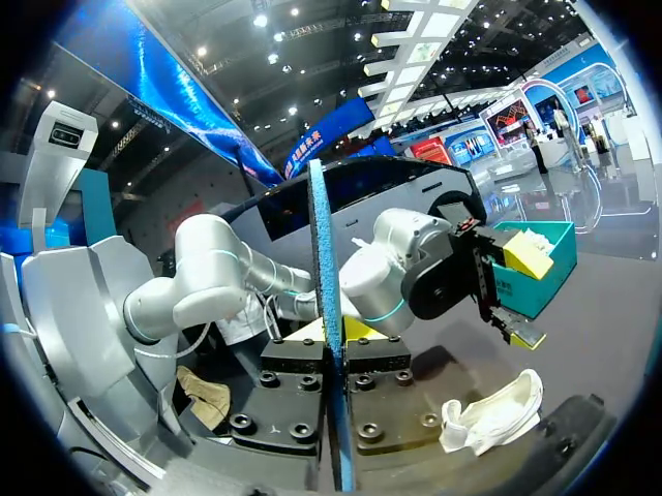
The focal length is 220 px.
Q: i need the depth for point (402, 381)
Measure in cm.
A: around 6.5 cm
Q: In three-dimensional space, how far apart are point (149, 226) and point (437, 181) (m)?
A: around 8.037 m
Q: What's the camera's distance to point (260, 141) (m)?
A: around 6.169 m
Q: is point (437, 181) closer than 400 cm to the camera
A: yes
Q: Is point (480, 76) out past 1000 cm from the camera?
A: no
